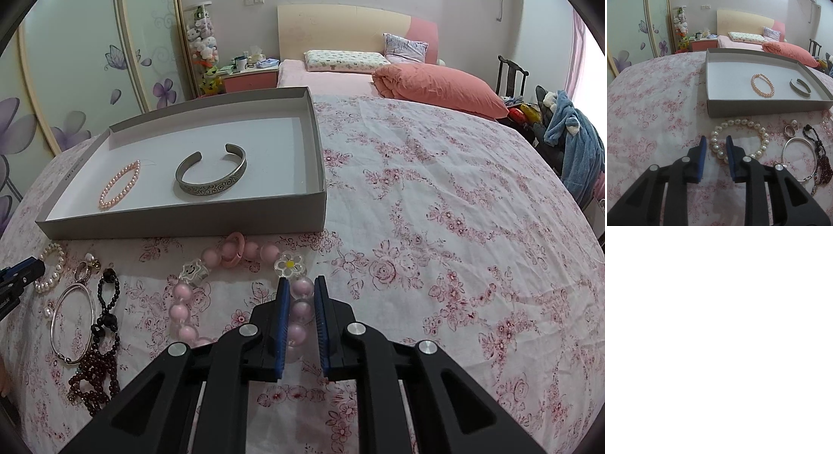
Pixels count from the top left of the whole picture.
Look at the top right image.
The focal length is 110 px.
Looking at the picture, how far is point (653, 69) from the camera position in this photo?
0.254 meters

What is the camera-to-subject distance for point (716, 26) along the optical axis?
1.539 metres

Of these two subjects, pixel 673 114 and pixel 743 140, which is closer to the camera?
pixel 743 140

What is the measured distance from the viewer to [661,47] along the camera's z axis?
1.233 metres

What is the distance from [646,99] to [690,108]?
9.9 cm

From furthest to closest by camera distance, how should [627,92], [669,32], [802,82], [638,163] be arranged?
[669,32]
[802,82]
[627,92]
[638,163]

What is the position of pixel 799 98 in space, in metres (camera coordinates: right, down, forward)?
(0.176, -0.031, 0.186)

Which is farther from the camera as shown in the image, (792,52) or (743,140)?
(792,52)

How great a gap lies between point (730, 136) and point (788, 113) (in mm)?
118

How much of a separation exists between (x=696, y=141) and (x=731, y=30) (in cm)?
217.8

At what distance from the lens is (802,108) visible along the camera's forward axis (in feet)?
0.502

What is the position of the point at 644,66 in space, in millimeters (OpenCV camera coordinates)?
(-263, -166, 280)

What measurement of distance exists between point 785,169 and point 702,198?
0.281 ft

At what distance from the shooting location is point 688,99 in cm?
17.2

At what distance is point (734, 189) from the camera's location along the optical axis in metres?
0.092

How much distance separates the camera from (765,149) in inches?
4.77

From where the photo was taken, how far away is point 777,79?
0.224 m
